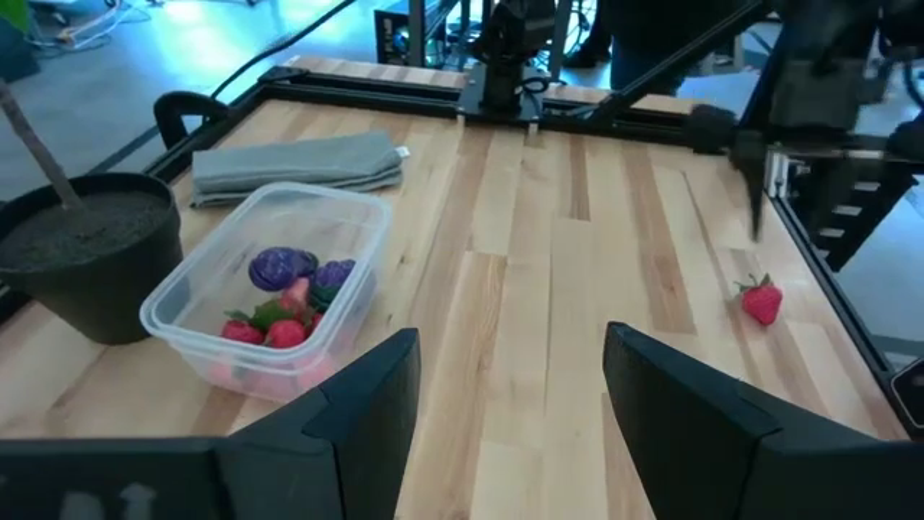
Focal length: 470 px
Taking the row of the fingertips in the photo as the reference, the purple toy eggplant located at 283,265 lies above it.
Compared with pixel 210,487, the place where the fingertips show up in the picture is higher.
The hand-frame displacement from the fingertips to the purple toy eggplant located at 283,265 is 6.4 inches left, 3.0 inches down and 10.4 inches forward.
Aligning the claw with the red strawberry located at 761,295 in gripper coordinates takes 10.1 inches right and 4.5 inches down.
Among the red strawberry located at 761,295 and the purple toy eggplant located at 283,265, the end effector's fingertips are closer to the purple toy eggplant.
